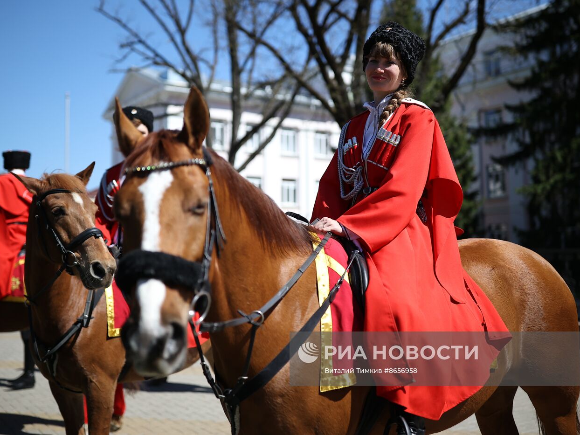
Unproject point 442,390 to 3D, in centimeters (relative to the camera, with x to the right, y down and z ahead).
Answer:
(73, 83, 251)

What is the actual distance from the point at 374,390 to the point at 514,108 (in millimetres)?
25103

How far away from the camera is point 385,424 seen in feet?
8.25

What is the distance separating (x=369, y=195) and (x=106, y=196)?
3.00m

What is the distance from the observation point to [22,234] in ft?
20.4

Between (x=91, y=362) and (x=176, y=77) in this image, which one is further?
(x=176, y=77)

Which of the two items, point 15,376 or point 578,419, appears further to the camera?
point 15,376

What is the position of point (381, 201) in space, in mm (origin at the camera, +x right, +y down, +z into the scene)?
(442, -79, 2532)

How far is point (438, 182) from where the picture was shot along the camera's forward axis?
9.28 ft

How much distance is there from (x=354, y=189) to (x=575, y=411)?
7.13 feet

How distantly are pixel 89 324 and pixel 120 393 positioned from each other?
199 cm

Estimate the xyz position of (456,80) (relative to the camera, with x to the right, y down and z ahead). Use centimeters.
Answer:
(367, -302, 1150)

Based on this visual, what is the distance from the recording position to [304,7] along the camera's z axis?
1181cm

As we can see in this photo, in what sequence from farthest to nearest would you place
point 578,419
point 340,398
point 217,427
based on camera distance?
point 217,427 > point 578,419 > point 340,398

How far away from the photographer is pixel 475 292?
3015 millimetres

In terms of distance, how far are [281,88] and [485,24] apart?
6.97 metres

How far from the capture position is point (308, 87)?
42.7 ft

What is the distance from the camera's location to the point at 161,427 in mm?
6151

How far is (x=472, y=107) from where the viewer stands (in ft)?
113

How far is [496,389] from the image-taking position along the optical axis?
3359 millimetres

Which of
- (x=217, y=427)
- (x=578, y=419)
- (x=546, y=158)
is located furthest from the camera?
(x=546, y=158)

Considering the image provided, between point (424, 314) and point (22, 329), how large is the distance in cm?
595
